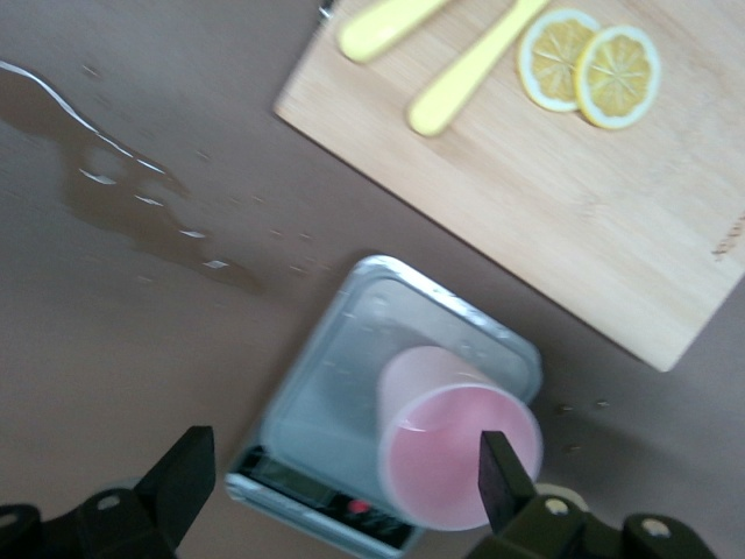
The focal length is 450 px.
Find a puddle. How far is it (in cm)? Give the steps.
Position in the image: (112, 185)
Edges: (93, 225), (143, 156)
Apparent span = √((143 - 93)² + (225 - 156)²) = 85 px
Physical span ≈ 5.6 cm
Depth = focal length · physical span / apparent span = 450 · 5.6 / 85 = 29.6 cm
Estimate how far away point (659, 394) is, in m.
0.353
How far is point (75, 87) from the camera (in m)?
0.271
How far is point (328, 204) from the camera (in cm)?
29.9
